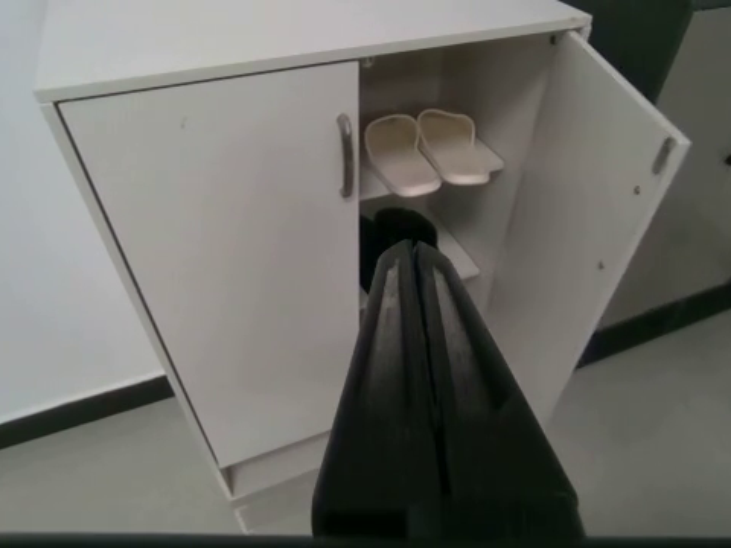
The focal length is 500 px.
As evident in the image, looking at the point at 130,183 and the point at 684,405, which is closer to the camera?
the point at 130,183

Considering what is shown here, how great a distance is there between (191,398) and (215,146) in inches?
14.97

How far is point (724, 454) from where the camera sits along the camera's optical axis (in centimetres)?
112.8

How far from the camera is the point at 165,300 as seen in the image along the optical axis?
1.849ft

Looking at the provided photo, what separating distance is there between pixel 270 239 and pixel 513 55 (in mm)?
406

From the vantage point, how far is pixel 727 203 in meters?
0.979

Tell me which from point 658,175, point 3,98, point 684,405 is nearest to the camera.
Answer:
point 658,175

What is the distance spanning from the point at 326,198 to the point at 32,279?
1.885 ft

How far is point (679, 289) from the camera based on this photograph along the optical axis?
1.195 meters

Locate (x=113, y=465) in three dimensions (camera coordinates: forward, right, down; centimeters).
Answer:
(103.2, -51.9, 39.4)

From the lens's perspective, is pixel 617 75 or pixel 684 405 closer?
pixel 617 75

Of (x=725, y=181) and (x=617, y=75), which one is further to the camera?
(x=725, y=181)

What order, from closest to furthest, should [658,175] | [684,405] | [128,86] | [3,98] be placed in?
[128,86] → [658,175] → [3,98] → [684,405]

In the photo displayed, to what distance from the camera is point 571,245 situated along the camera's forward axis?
2.218 feet

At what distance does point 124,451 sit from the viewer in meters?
1.049

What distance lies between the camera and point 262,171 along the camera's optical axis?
0.509 m

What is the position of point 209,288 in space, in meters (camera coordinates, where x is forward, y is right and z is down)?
(0.580, -0.180, 0.017)

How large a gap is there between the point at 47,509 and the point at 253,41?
98.7 centimetres

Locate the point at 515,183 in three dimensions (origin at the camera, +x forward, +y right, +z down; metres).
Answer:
(0.740, 0.223, -0.134)

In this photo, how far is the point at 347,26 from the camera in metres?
0.490

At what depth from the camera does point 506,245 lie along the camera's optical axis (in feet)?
2.705

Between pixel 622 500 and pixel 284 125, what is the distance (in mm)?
1042

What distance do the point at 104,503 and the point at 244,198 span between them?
802 millimetres
